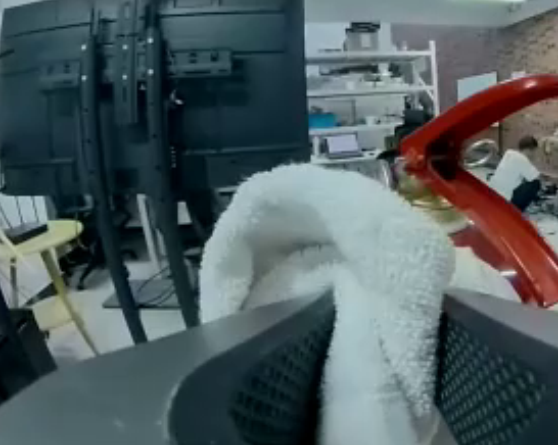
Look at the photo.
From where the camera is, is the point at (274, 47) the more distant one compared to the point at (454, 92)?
no
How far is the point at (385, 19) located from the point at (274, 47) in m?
3.36m
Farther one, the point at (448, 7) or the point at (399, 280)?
the point at (448, 7)
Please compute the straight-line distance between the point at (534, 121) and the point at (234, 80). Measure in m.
4.36m
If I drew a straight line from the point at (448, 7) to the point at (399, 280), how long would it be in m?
4.70m
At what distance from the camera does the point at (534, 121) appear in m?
3.16m
